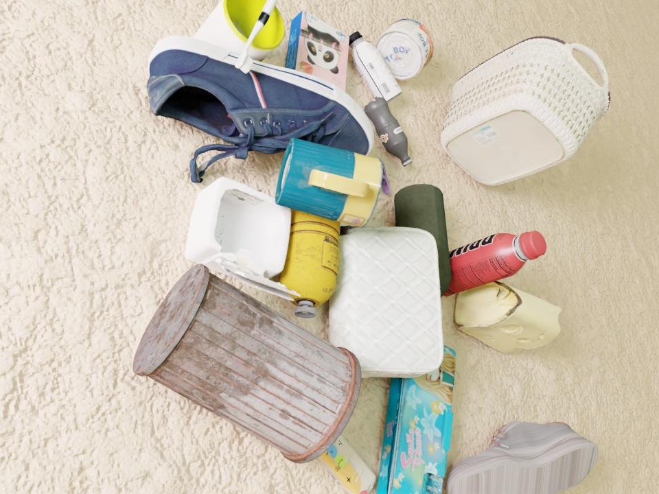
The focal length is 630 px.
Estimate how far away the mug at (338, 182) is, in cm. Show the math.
Endpoints: (281, 164), (388, 192)
True size ~ 12.5 cm
Size in pixels = sqrt((388 - 281)**2 + (192 - 164)**2) = 111 px
Distance = focal length * true size / size in pixels = 630 * 12.5 / 111 = 70.9 cm
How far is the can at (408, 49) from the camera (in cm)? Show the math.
Endpoints: (391, 25), (420, 72)
True size ~ 8.7 cm
Size in pixels = sqrt((420 - 391)**2 + (72 - 25)**2) = 55 px
Distance = focal length * true size / size in pixels = 630 * 8.7 / 55 = 99.7 cm
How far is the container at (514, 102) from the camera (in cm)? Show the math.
Endpoints: (444, 148), (605, 66)
True size ~ 28.6 cm
Size in pixels = sqrt((605 - 444)**2 + (148 - 66)**2) = 181 px
Distance = focal length * true size / size in pixels = 630 * 28.6 / 181 = 99.5 cm
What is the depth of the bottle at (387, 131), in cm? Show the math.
Endpoints: (371, 101), (407, 165)
True size ~ 11.1 cm
Size in pixels = sqrt((407 - 371)**2 + (165 - 101)**2) = 73 px
Distance = focal length * true size / size in pixels = 630 * 11.1 / 73 = 95.8 cm
